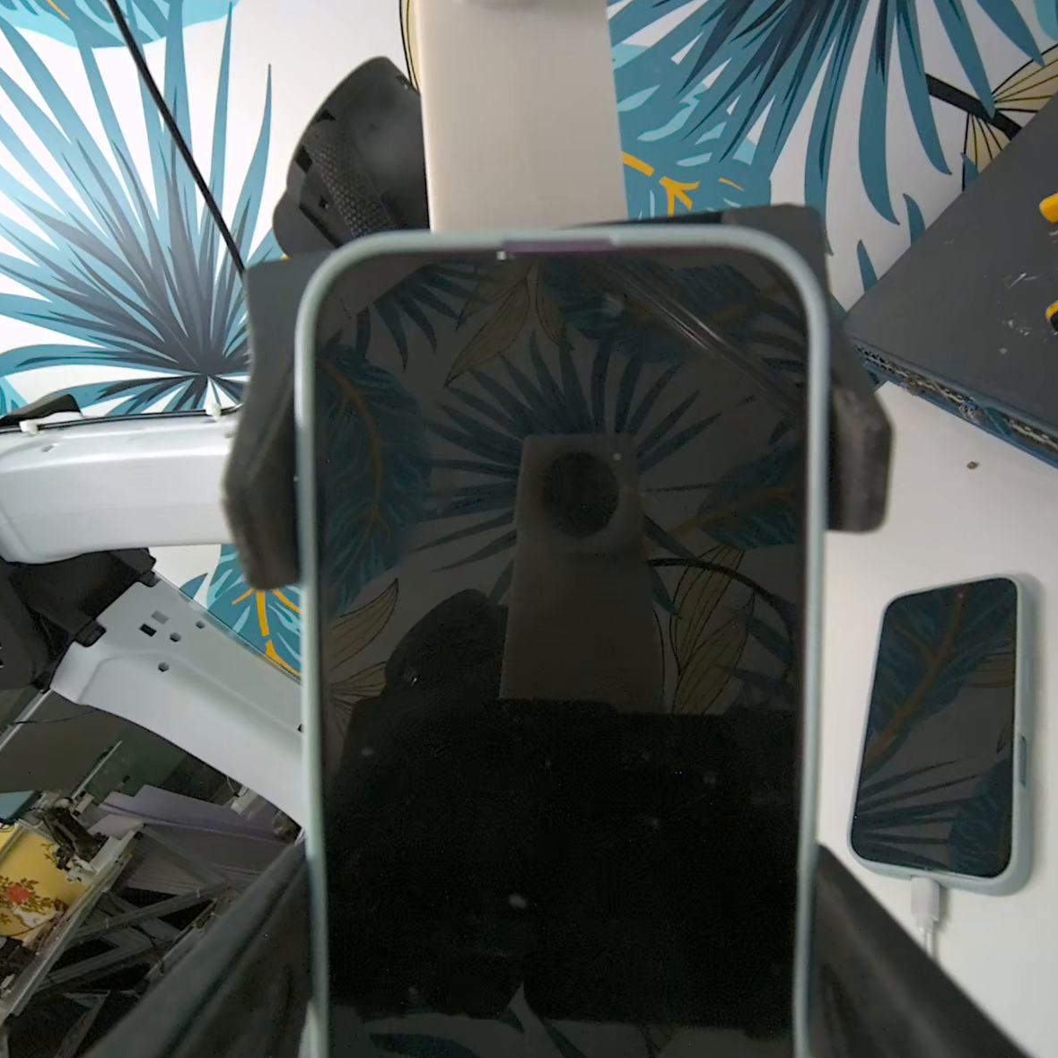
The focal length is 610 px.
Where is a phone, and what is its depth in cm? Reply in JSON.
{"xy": [939, 794], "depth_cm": 27.9}
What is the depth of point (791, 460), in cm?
8.2
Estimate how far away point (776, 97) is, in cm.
52.0
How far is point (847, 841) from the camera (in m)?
0.30
